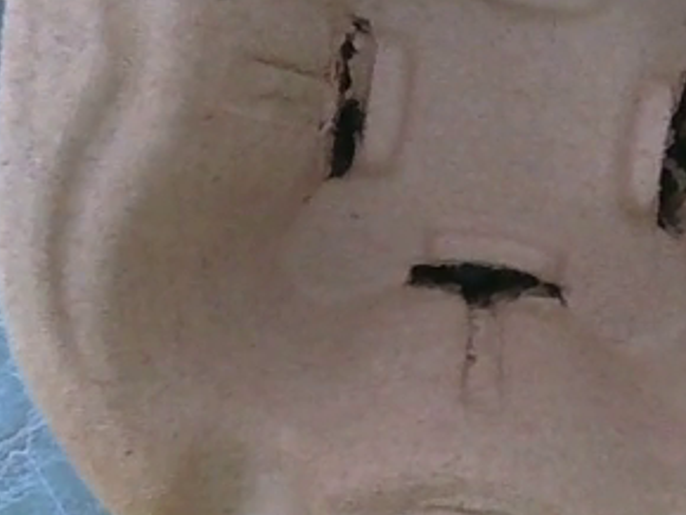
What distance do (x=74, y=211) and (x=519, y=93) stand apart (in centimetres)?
6.1

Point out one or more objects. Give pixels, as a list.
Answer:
- carrier [545, 140]

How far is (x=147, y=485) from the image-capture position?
101mm

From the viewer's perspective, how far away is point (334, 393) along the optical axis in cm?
10.7

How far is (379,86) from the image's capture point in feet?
0.410

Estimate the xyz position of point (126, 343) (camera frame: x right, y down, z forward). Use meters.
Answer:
(-0.022, 0.009, 0.100)

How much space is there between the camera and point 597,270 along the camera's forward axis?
0.121 metres

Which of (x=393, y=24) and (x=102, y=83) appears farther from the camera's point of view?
(x=393, y=24)

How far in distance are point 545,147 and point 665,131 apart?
16 mm

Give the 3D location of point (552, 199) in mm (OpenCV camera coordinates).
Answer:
(29, -8, 124)

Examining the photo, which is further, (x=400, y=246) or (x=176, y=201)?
(x=400, y=246)

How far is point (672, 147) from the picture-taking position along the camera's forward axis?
0.119 metres

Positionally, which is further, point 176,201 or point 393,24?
point 393,24

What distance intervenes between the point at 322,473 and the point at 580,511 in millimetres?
27

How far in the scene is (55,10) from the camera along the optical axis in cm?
9.3

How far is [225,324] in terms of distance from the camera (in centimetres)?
10.9

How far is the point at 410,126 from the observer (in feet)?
0.417

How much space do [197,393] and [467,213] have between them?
0.150ft
